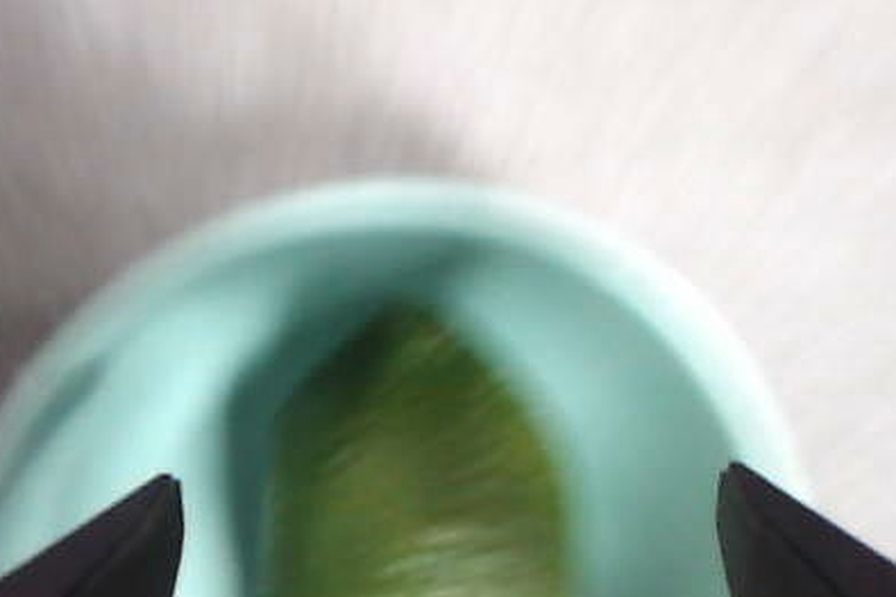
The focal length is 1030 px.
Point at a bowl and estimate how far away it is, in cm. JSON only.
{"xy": [393, 203], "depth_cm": 14.8}
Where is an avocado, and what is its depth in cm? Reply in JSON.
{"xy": [420, 589], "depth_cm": 14.7}
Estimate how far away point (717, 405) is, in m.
0.154
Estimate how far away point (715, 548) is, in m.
0.163
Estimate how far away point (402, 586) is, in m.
0.147
